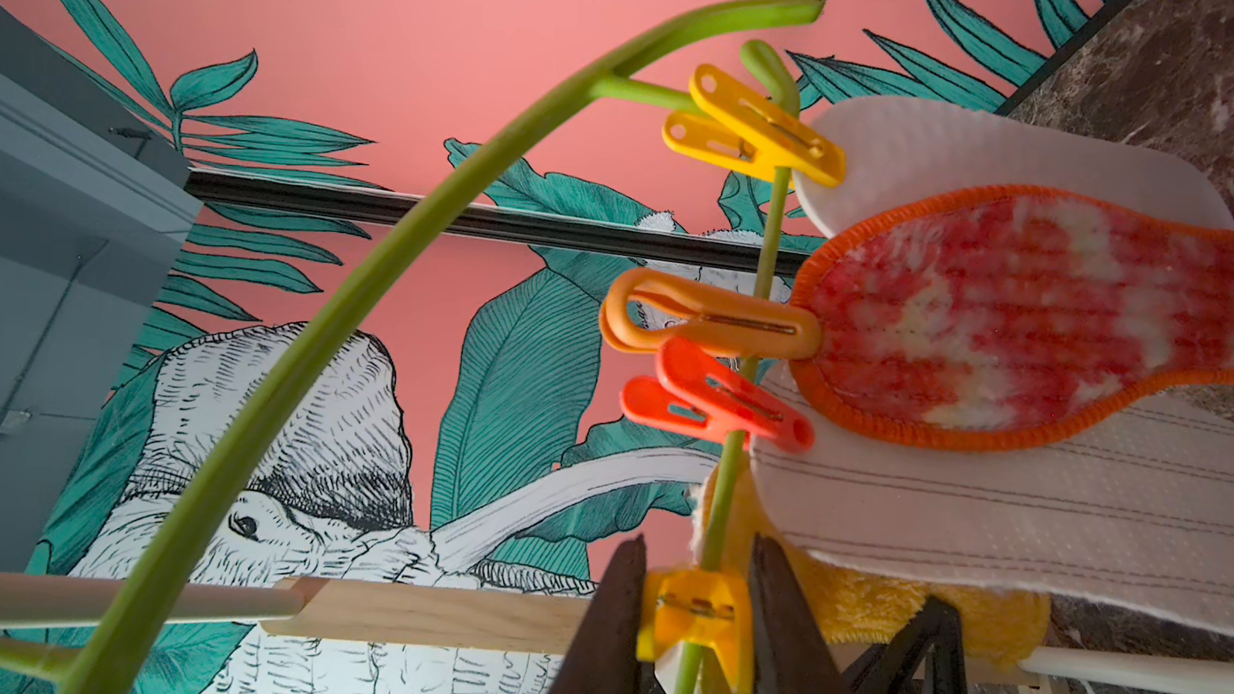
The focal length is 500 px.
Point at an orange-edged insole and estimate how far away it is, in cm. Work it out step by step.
Location: (1008, 308)
Edge pixels: (1042, 187), (1051, 441)
Apparent span = √((1051 − 1042)² + (441 − 187)²) = 254 px
True span ≈ 7.6 cm
Depth = focal length × true span ÷ apparent span = 500 × 7.6 ÷ 254 = 15.0 cm
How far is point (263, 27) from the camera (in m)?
0.478
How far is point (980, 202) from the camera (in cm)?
15.9
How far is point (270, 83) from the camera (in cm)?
54.4
